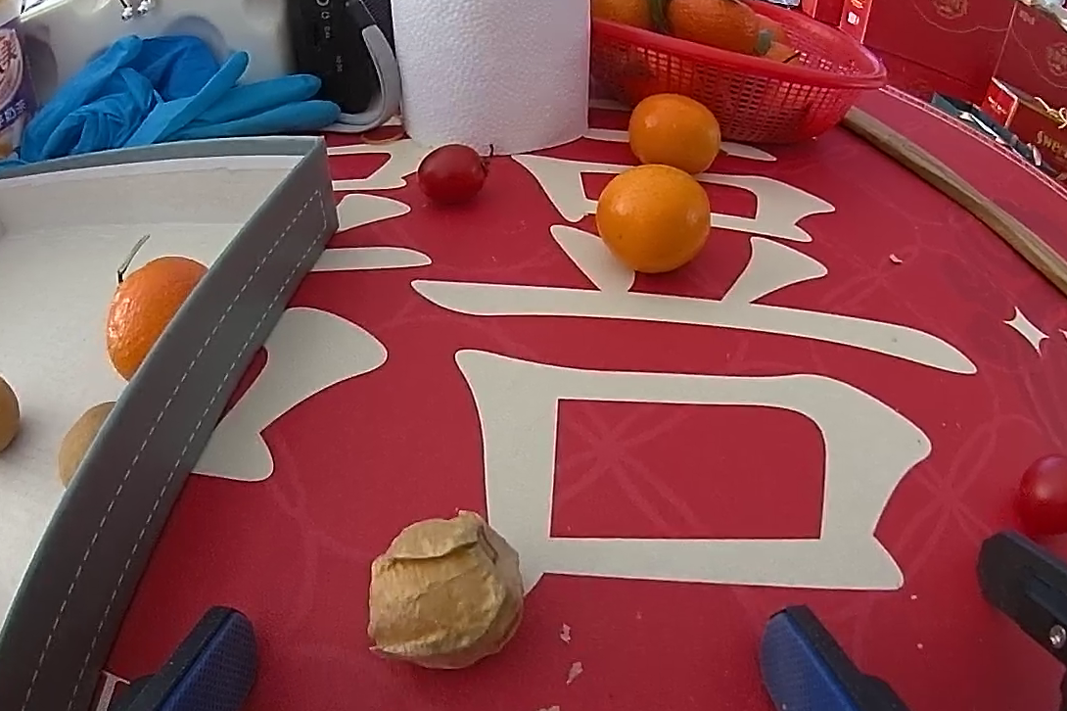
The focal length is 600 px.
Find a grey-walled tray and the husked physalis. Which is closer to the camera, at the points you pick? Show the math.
Grey-walled tray: pixel (199, 353), depth ~ 12.9 cm
Husked physalis: pixel (445, 591), depth ~ 9.6 cm
Depths: 9.6 < 12.9
Closer: husked physalis
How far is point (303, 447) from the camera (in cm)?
14.2
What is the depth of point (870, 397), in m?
0.151
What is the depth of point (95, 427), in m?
0.115
